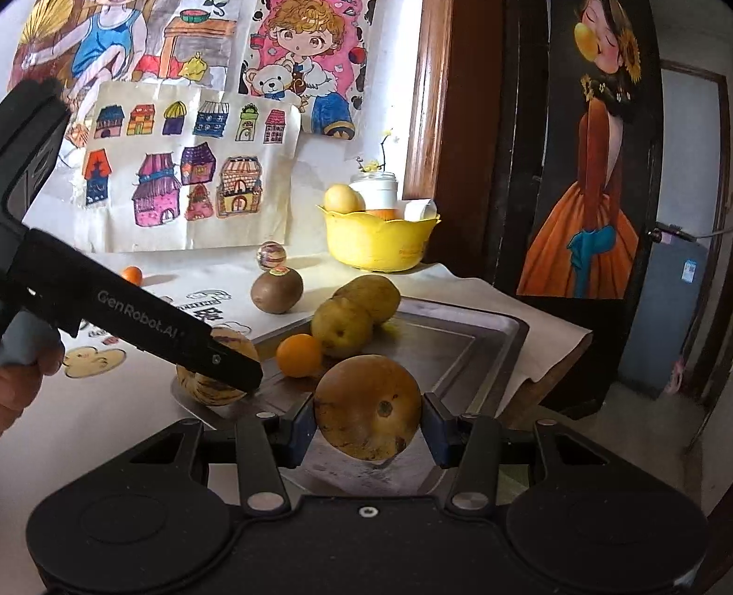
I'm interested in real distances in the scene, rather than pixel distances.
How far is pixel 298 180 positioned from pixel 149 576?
632 mm

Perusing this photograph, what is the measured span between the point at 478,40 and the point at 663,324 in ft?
4.957

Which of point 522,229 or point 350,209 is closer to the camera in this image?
point 350,209

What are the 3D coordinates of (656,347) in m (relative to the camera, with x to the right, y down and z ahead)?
(1.433, 0.223, 1.274)

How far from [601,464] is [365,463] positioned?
0.137 metres

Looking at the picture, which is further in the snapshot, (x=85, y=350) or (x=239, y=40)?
(x=239, y=40)

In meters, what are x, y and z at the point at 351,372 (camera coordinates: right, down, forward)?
(-0.006, 0.029, 0.132)

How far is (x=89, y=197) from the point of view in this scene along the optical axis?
37.0 cm

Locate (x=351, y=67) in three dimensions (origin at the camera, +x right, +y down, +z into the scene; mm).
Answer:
(-29, -456, 583)

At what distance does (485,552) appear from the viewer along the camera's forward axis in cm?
4.0

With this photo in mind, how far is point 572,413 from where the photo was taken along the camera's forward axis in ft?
3.866

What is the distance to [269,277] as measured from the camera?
36.3 centimetres

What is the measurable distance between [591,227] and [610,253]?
0.162 m

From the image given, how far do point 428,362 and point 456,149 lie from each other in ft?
1.696

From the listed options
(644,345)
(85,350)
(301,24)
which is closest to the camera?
(85,350)

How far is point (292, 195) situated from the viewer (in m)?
0.605

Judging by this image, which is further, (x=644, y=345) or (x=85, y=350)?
(x=644, y=345)

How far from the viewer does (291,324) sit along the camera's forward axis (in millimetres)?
331

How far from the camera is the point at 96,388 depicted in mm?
200

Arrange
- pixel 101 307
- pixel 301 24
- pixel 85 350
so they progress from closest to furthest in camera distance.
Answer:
pixel 101 307 < pixel 85 350 < pixel 301 24

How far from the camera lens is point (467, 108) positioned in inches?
24.76

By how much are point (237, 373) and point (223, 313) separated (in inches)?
9.96

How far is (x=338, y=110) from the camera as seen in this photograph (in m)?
0.601
